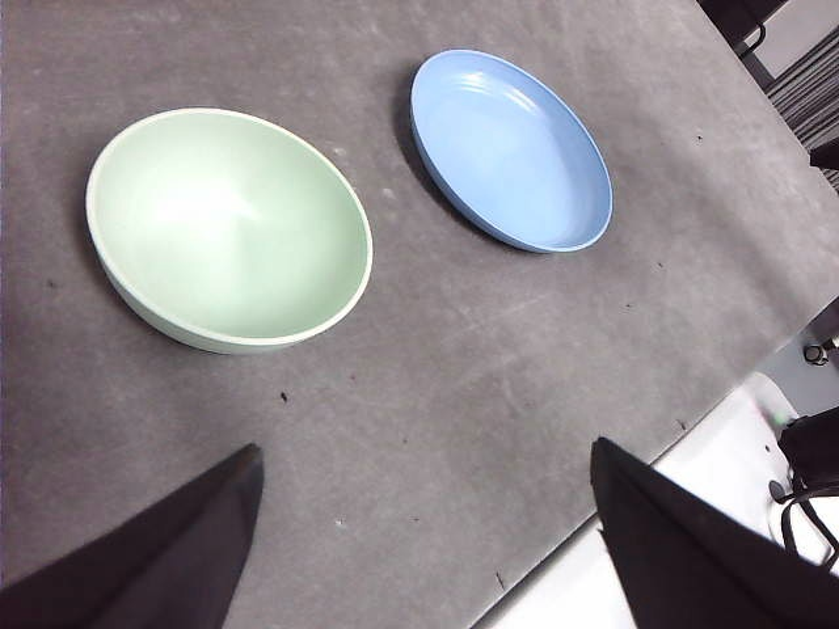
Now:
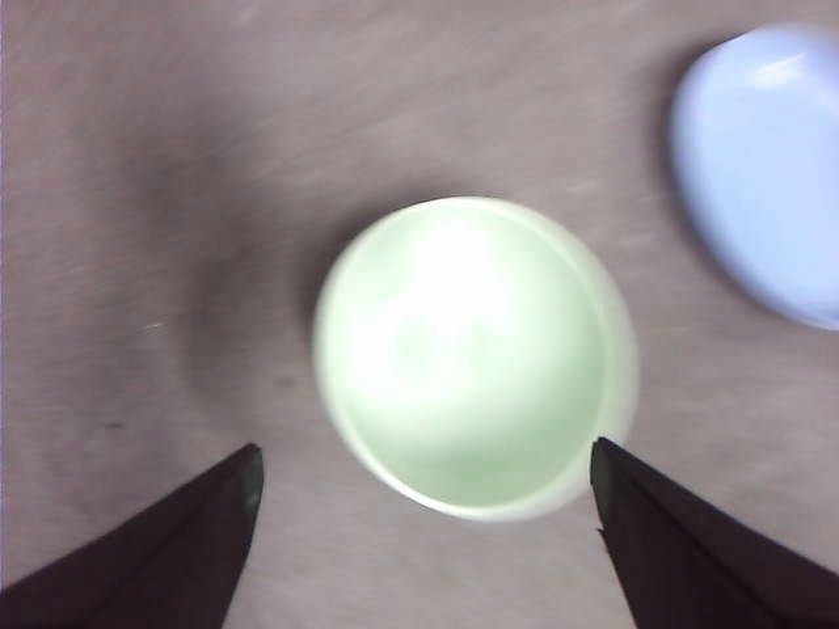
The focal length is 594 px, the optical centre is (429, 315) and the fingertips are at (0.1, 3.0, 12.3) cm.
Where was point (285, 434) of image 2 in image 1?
[56, 329]
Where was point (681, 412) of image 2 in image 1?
[438, 316]
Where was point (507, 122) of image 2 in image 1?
[272, 95]
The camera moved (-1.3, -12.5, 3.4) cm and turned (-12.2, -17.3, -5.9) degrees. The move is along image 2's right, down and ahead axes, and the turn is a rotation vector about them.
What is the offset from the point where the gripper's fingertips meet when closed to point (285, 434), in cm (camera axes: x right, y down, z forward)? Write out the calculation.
Match in image 1: (56, 329)
Lens distortion: small
Without the rotation = (56, 329) rotated by (12.2, 17.3, 5.9) degrees = (273, 181)
Disparity in y = 181 − 434 = -253 px
Pixels from centre = 181 − 315 = -134 px
Depth = (focal length × move down − pixels from centre × move ahead) / disparity = (594 × (-12.5) − (-134) × 3.4) / (-253) = (-7425 − (-455.6)) / (-253) = -6969.4 / (-253) = 27.5 cm
Right of the camera = (x − centre x) × depth / focal length = (285 − 429) × 27.5 / 594 = -6.7 cm
Down from the camera = (y − centre y) × depth / focal length = (434 − 315) × 27.5 / 594 = 5.5 cm
Offset = (right, down, depth) − fingertips = (-6.7, 5.5, 27.5) − (0.1, 3.0, 12.3) = (-6.8, 2.5, 15.2) cm
Between the fingers? no
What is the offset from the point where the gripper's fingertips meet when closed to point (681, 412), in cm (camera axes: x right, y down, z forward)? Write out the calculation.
Match in image 1: (438, 316)
Lens distortion: small
Without the rotation = (438, 316) rotated by (12.2, 17.3, 5.9) degrees = (633, 194)
Disparity in y = 194 − 412 = -218 px
Pixels from centre = 194 − 315 = -121 px
Depth = (focal length × move down − pixels from centre × move ahead) / disparity = (594 × (-12.5) − (-121) × 3.4) / (-218) = (-7425 − (-411.4)) / (-218) = -7013.6 / (-218) = 32.2 cm
Right of the camera ≈ 13.5 cm
Down from the camera ≈ 5.2 cm
Offset = (right, down, depth) − fingertips = (13.5, 5.2, 32.2) − (0.1, 3.0, 12.3) = (13.4, 2.2, 19.9) cm
Between the fingers? no
